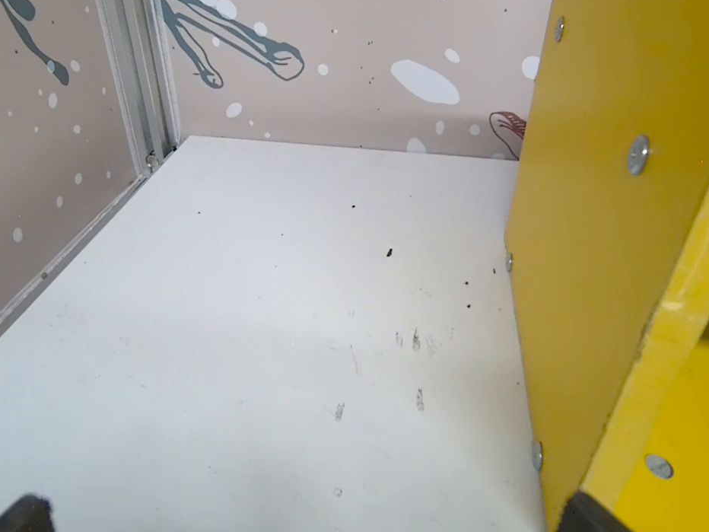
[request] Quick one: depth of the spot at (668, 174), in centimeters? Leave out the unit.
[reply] 13.8
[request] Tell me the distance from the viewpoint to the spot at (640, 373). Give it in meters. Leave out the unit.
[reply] 0.152
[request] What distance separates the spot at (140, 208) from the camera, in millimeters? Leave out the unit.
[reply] 386
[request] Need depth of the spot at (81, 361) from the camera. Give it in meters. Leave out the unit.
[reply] 0.272
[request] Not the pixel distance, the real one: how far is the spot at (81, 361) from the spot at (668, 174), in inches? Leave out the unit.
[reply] 10.8
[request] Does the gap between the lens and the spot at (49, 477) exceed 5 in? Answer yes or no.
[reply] yes
